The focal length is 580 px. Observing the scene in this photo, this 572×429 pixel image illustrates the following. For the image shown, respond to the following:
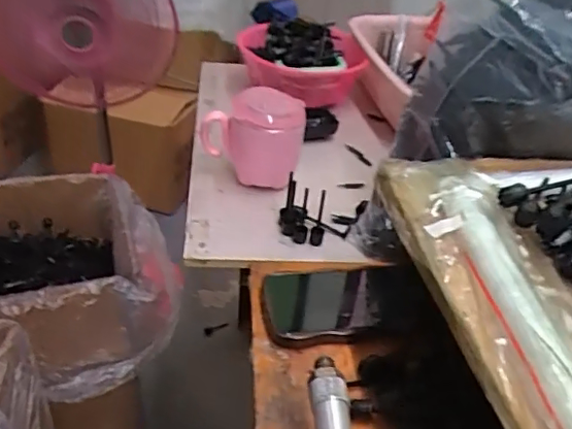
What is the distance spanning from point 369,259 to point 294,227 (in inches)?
3.27

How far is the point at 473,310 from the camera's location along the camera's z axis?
326 millimetres

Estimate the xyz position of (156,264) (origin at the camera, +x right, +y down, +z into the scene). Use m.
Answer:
(-0.249, 0.096, 1.105)

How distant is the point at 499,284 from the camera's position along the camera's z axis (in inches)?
13.01

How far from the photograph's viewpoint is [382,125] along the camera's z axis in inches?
32.62

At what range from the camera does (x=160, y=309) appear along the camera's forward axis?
99.4cm

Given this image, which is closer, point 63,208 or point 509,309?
point 509,309

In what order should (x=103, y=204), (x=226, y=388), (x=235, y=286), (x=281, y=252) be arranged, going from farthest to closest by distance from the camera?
(x=235, y=286)
(x=226, y=388)
(x=103, y=204)
(x=281, y=252)

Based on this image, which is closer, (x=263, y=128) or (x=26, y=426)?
(x=263, y=128)

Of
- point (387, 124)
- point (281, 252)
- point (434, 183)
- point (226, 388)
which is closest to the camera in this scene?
point (434, 183)

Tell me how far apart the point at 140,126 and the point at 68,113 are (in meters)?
0.252

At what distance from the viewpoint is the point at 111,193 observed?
1.098m

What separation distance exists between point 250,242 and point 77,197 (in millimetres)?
667

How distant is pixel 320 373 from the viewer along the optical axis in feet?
1.196

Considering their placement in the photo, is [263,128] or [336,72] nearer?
[263,128]

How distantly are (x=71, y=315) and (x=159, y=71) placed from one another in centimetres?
48.0

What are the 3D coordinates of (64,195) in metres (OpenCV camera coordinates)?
(-0.433, -0.037, 1.126)

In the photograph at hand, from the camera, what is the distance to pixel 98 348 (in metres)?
0.932

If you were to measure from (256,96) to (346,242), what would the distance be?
0.614 feet

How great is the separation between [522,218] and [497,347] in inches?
4.40

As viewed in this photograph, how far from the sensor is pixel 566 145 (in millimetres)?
483

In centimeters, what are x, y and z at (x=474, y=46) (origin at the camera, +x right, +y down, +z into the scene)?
(16.3, -14.5, 49.9)

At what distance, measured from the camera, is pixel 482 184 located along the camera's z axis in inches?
16.13
